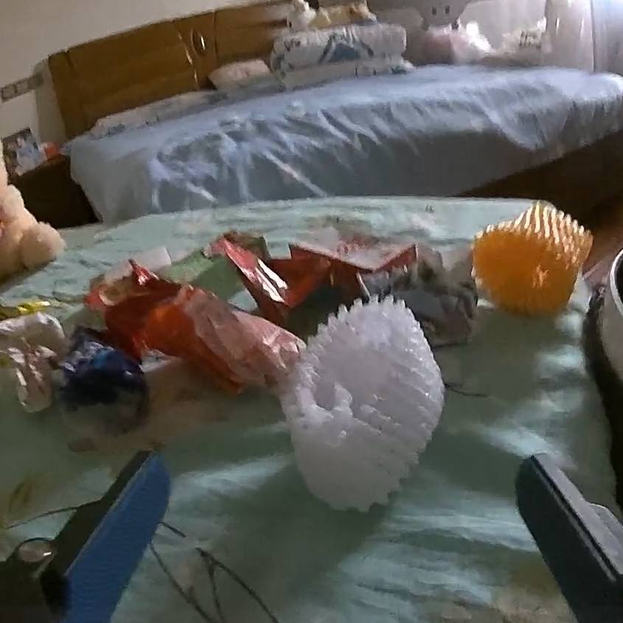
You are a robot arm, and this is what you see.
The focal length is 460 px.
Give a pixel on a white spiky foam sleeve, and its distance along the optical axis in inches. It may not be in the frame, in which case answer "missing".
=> (368, 405), 6 inches
